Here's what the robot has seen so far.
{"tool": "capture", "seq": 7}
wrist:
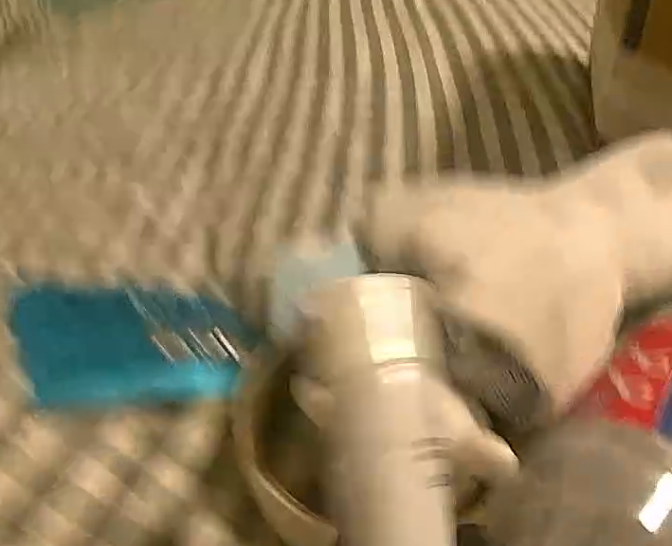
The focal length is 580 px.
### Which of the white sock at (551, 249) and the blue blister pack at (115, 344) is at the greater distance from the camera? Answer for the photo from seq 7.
the blue blister pack

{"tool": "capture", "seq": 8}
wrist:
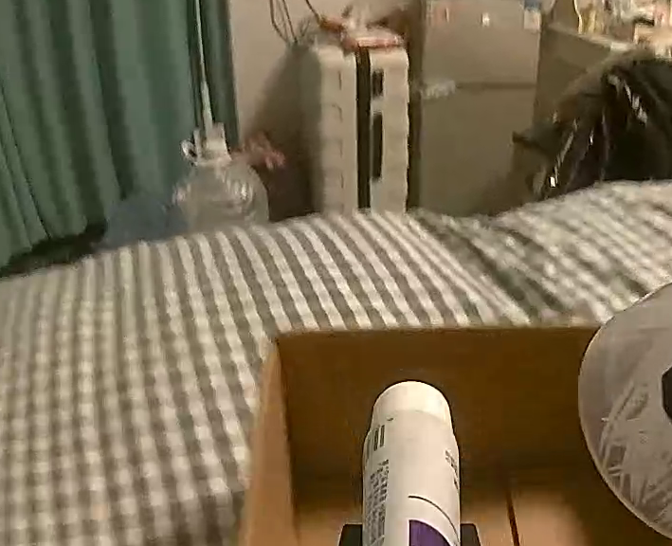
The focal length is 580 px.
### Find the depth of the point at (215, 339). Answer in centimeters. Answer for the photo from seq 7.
20.9 cm

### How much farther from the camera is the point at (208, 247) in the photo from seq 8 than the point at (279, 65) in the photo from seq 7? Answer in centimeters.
12.3 cm

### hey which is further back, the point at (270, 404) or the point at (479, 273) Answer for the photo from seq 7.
the point at (270, 404)

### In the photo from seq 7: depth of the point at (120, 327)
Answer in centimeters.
19.3 cm

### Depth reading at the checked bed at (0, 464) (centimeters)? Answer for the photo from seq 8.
32.5 cm

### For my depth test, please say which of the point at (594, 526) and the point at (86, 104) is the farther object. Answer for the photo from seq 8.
the point at (86, 104)

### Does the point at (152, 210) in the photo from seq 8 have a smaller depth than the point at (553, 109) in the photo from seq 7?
no

